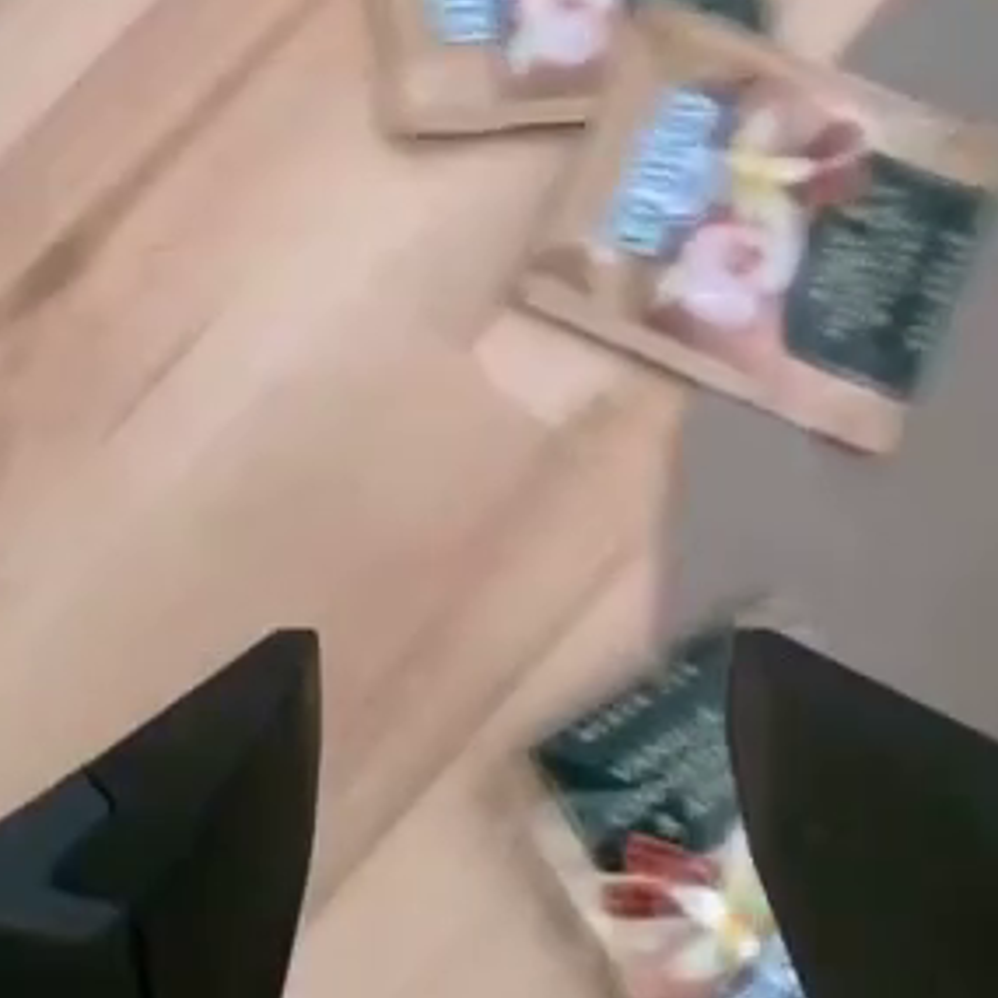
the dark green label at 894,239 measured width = 1 in
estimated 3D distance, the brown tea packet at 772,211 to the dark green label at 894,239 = 1 in
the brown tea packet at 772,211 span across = 3 in
